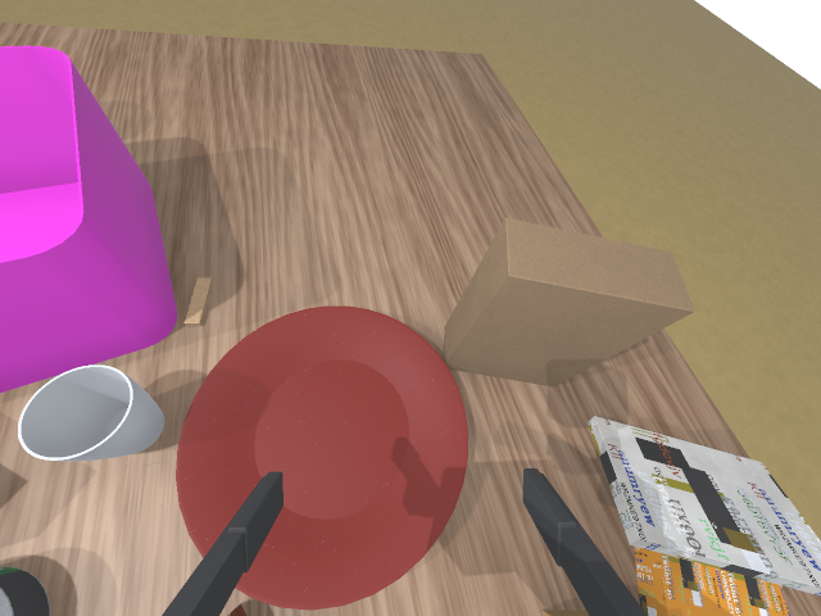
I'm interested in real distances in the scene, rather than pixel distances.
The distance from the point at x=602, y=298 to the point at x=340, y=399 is 22 centimeters.
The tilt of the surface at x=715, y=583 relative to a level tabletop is 0°.
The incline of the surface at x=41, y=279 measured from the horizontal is 90°.
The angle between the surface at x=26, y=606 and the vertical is 0°.
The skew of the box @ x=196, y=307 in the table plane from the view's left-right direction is 86°.
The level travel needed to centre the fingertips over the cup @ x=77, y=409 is 20 centimeters.
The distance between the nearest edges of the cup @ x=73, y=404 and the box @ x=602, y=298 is 23 centimeters.
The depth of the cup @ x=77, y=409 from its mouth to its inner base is 6 centimeters.
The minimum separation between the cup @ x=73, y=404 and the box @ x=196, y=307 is 7 centimeters.
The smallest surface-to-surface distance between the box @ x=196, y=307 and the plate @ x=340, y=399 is 5 centimeters.
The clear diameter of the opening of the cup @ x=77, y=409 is 6 centimeters.
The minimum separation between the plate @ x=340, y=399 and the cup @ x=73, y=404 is 2 centimeters.
